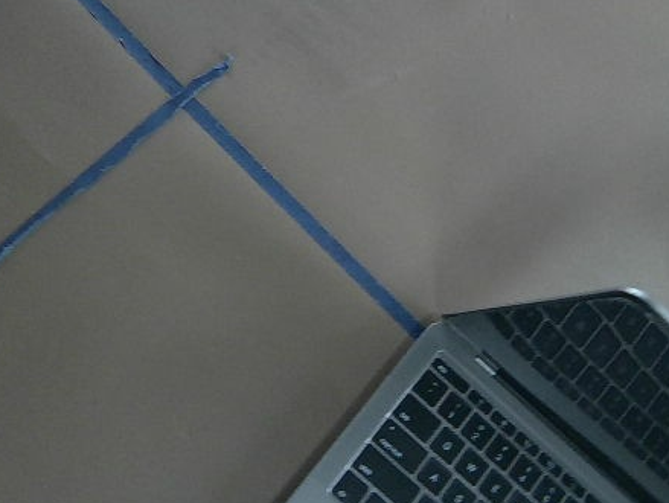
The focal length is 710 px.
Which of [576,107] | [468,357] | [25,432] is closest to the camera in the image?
[25,432]

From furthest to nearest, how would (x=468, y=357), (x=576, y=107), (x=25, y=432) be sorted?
1. (x=576, y=107)
2. (x=468, y=357)
3. (x=25, y=432)

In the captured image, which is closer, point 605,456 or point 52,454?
point 52,454

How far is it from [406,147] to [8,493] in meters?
0.30

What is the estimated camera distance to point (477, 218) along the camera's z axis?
0.45m

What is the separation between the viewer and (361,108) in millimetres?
446

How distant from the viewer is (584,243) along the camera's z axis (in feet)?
1.51

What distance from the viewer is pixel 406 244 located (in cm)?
44.0

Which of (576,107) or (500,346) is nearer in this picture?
(500,346)

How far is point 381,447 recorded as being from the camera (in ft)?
1.37

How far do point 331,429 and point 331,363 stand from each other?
0.04m

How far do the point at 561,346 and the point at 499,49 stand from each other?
0.23 meters

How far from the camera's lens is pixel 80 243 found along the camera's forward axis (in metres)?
0.41

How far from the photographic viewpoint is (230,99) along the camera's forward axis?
0.43m

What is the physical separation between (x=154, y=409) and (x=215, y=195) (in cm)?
12.6

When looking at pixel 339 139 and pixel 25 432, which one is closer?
pixel 25 432

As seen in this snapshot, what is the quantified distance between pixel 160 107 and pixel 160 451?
0.651 ft

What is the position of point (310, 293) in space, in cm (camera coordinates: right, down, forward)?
(-1.4, 2.5, 42.7)

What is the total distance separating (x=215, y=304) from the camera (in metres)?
0.42

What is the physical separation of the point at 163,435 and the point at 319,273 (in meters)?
0.13

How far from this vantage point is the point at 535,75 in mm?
470

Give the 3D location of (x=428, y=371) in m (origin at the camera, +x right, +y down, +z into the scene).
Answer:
(0.057, 0.072, 0.426)

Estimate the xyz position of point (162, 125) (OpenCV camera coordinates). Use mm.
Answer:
(-102, -75, 425)
